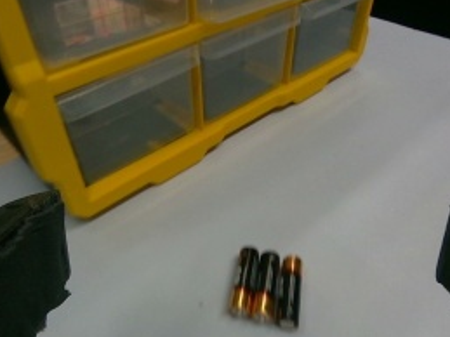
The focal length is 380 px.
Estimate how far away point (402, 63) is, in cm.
48.3
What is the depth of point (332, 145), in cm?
36.7
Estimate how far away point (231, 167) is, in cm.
34.5
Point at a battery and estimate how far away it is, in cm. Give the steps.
Location: (289, 287)
Endpoints: (287, 329), (291, 256)
Span in pixels = sqrt((291 - 287)^2 + (329 - 256)^2) = 73 px
Actual span ≈ 4.8 cm
Depth = focal length * actual span / span in pixels = 380 * 4.8 / 73 = 25.0 cm
